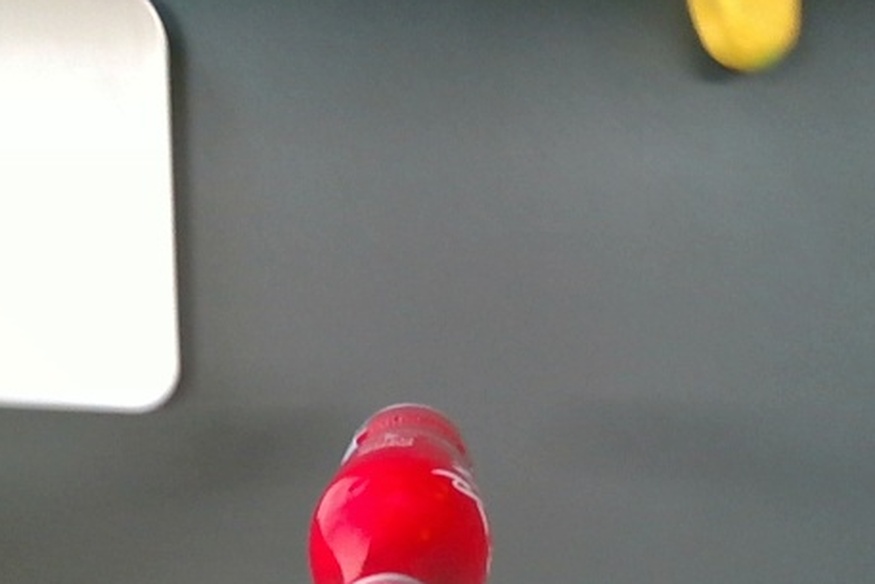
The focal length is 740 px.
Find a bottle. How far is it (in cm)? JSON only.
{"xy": [399, 548], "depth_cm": 16.7}
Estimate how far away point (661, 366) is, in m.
0.51
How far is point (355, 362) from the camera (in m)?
0.51
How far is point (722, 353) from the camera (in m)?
0.51
